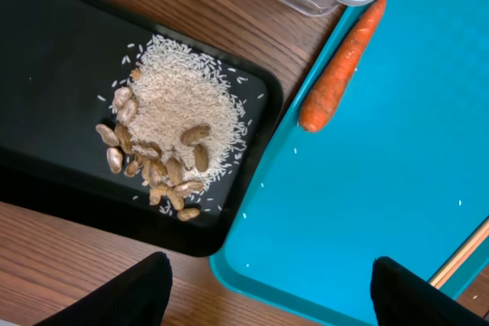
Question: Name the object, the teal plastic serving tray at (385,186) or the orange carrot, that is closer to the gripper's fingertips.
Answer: orange carrot

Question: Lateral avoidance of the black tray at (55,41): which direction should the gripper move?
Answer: right

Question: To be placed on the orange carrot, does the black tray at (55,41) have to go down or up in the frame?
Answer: down

